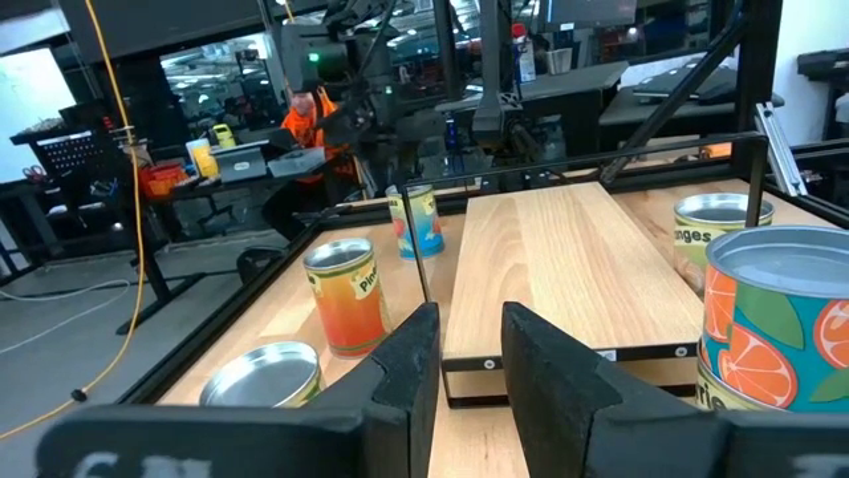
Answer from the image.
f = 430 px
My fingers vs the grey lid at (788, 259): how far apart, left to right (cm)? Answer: right: 14.1
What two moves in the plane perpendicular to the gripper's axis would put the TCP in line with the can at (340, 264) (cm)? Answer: left: 9.0 and down: 9.3
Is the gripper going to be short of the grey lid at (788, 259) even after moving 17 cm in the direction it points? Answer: no
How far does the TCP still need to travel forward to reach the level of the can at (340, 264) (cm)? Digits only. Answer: 25.8
